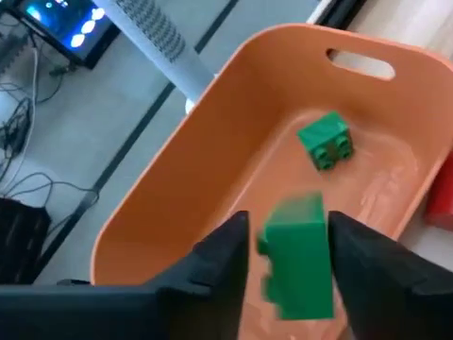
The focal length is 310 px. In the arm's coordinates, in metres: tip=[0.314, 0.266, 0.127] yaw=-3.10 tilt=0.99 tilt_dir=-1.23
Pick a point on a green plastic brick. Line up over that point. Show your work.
Green plastic brick: pixel (295, 257)
Where the gripper would land: (291, 226)
Offset right in the picture ≈ 0.004 m
Offset up in the picture ≈ -0.014 m
Picture right, in the arm's axes = (cos(yaw), sin(yaw)) = (cos(-3.10), sin(-3.10)) = (-0.999, -0.042)
Picture up, in the arm's axes = (-sin(yaw), cos(yaw)) = (0.042, -0.999)
Move = offset right · picture right + offset up · picture up = 0.004 · (-0.999, -0.042) + (-0.014) · (0.042, -0.999) = (-0.005, 0.014) m
New position = tip + move = (0.314, 0.266) + (-0.005, 0.014) = (0.309, 0.280) m
Distance to move = √((-0.005)² + 0.014²) = 0.015 m
Lined up before moving (within 0.02 m)? 0.015 < 0.02, so yes
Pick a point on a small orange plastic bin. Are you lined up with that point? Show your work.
Small orange plastic bin: pixel (241, 123)
Where the gripper would land: (291, 226)
Offset right in the picture ≈ -0.053 m
Offset up in the picture ≈ 0.114 m
Picture right, in the arm's axes = (cos(yaw), sin(yaw)) = (cos(-3.10), sin(-3.10)) = (-0.999, -0.042)
Picture up, in the arm's axes = (-sin(yaw), cos(yaw)) = (0.042, -0.999)
Move = offset right · picture right + offset up · picture up = -0.053 · (-0.999, -0.042) + 0.114 · (0.042, -0.999) = (0.058, -0.112) m
New position = tip + move = (0.314, 0.266) + (0.058, -0.112) = (0.372, 0.154) m
Distance to move = √(0.058² + (-0.112)²) = 0.126 m
Lined up (within 0.02 m)? 0.126 ≥ 0.02, so no
